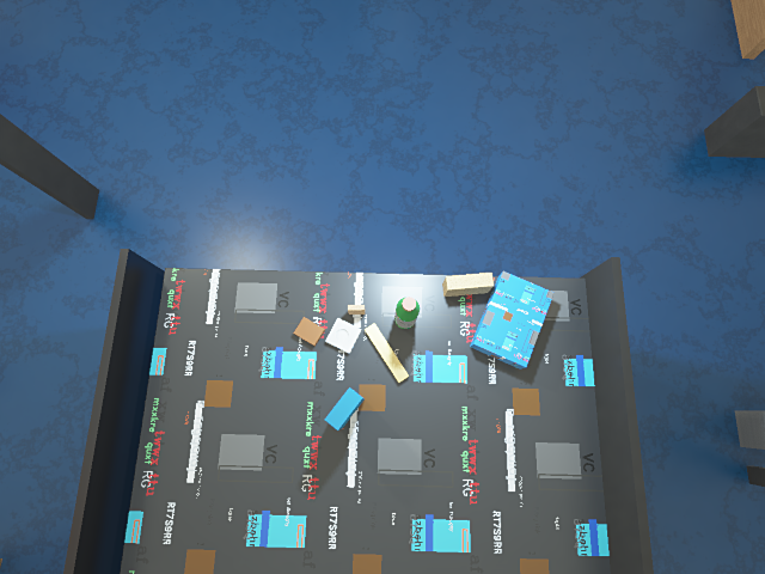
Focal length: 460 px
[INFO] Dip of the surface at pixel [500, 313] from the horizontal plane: 0°
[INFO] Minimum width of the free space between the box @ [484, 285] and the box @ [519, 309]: 1.0 centimeters
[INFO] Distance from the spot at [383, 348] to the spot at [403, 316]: 14.0 centimeters
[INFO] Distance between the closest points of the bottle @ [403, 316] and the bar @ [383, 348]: 4.6 centimeters
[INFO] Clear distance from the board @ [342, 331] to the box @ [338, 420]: 8.8 centimeters
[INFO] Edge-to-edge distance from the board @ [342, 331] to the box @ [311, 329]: 1.5 centimeters
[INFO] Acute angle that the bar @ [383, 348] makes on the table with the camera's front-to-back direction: 34°
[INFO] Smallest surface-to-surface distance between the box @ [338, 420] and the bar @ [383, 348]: 9.1 centimeters
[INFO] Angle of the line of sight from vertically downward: 14°
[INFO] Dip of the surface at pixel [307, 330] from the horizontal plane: 1°
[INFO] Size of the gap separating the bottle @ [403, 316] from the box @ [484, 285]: 8.7 centimeters
